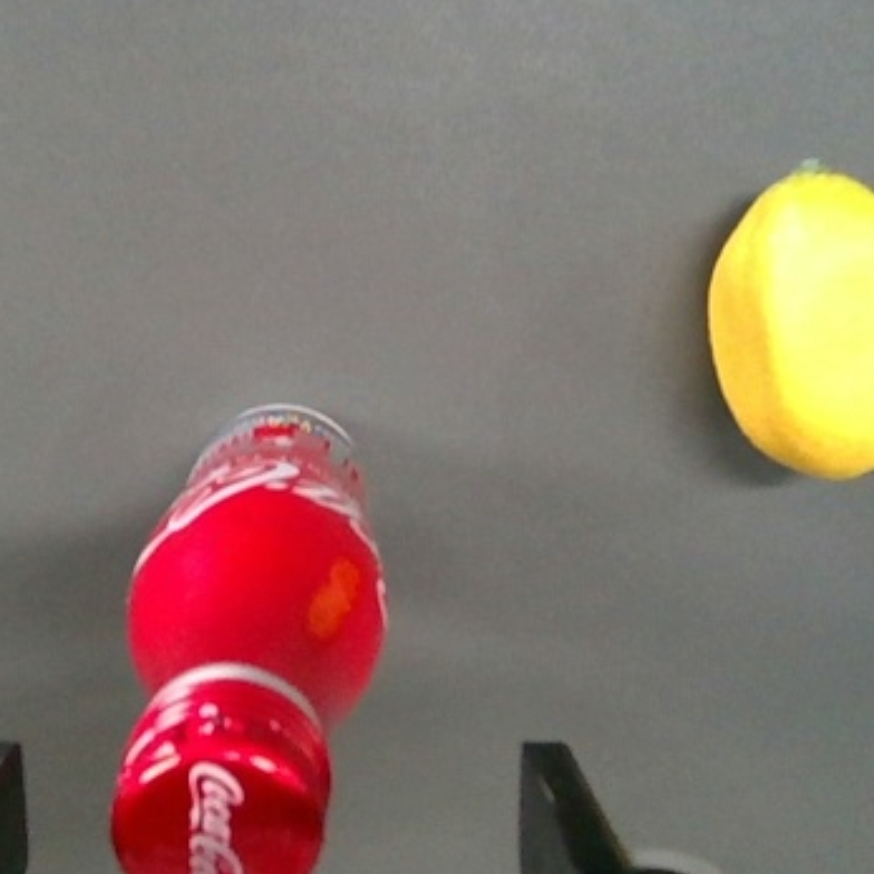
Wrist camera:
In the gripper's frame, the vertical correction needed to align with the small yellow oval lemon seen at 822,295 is 3.0 inches up.
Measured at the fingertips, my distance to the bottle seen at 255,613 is 1.1 inches.
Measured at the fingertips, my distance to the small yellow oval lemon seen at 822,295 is 7.6 inches.
